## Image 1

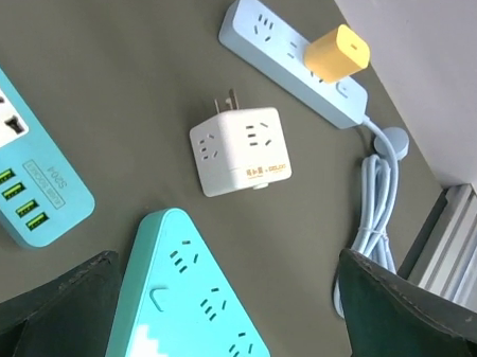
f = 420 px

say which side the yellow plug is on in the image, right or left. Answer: right
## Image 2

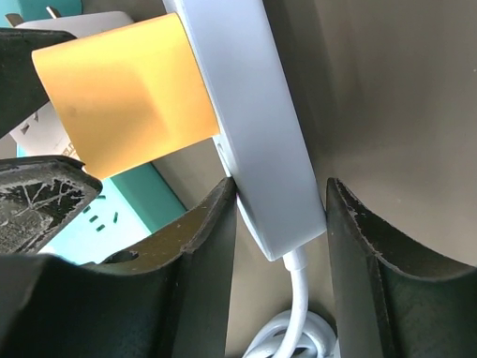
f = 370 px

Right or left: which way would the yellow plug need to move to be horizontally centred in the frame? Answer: right
